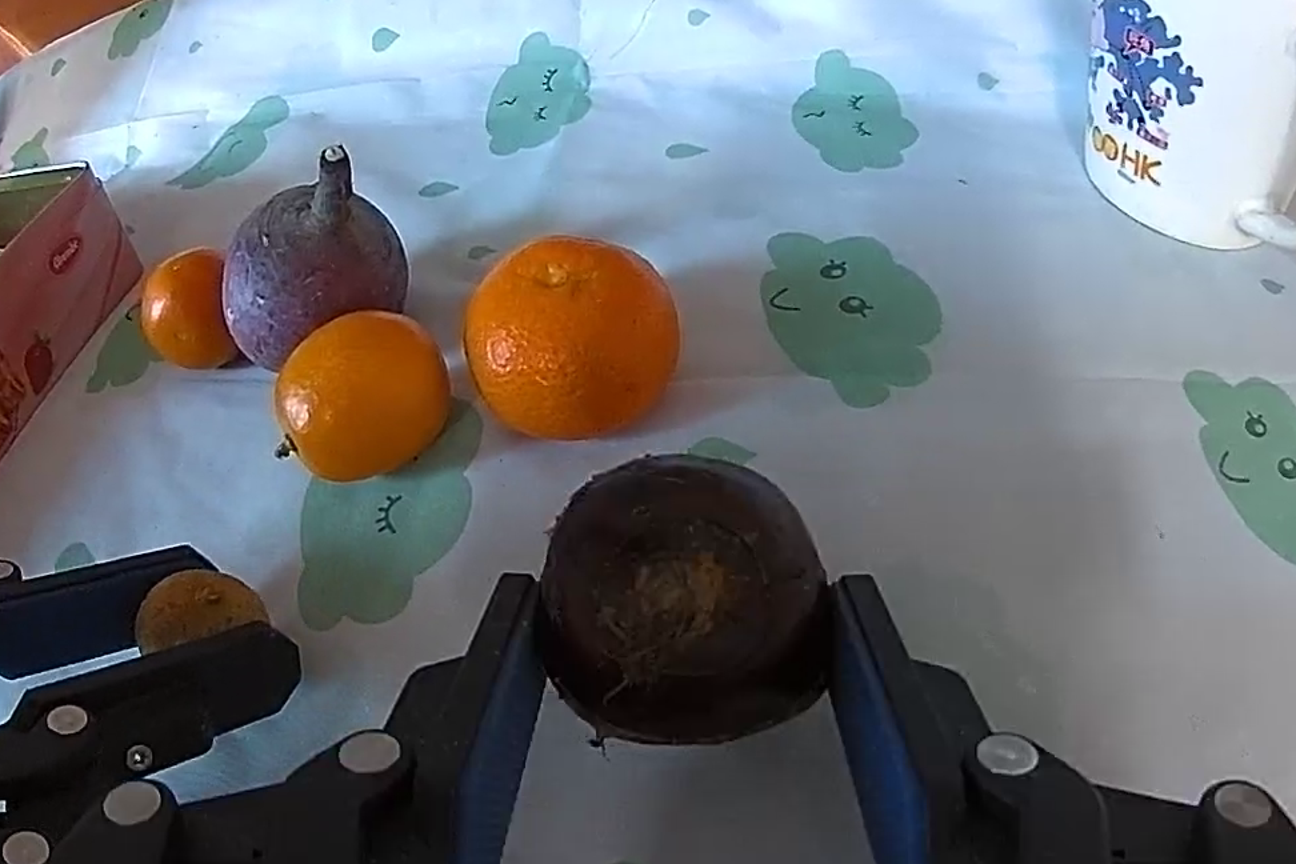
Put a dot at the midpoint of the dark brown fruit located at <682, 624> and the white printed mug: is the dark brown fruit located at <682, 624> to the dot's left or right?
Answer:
Left.
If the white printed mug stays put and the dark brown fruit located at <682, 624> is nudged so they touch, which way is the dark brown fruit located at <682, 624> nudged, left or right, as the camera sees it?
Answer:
Right.
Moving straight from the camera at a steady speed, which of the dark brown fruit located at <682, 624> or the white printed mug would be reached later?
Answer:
The white printed mug.
